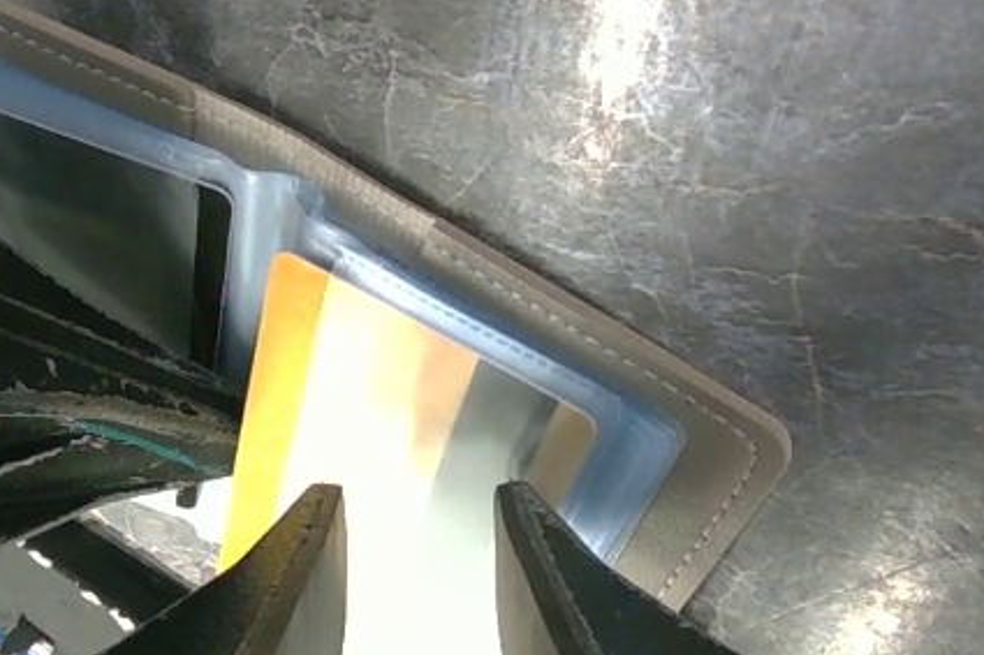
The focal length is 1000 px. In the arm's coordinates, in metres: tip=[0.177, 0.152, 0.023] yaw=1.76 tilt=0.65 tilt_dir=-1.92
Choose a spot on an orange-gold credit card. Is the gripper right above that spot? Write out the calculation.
Orange-gold credit card: pixel (390, 417)
Spot straight below the gripper: (464, 462)
Error right in the picture ≈ -0.013 m
Error up in the picture ≈ 0.006 m
Picture right, in the arm's axes = (cos(yaw), sin(yaw)) = (cos(1.76), sin(1.76)) = (-0.188, 0.982)
Picture up, in the arm's axes = (-sin(yaw), cos(yaw)) = (-0.982, -0.188)
Move = error right × picture right + error up × picture up = -0.013 × (-0.188, 0.982) + 0.006 × (-0.982, -0.188) = (-0.003, -0.014) m
Goal = tip + move = (0.177, 0.152) + (-0.003, -0.014) = (0.174, 0.138) m
Length of the move = √((-0.003)² + (-0.014)²) = 0.014 m
Lined up (within 0.02 m)? 0.014 < 0.02, so yes
